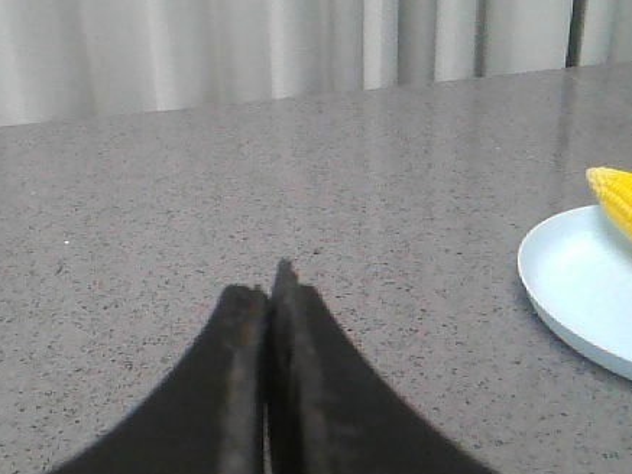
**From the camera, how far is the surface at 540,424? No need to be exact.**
Somewhere near 0.36 meters.

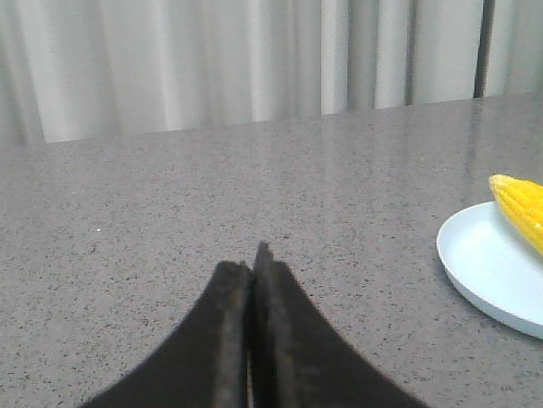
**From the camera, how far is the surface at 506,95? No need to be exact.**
Somewhere near 0.85 meters.

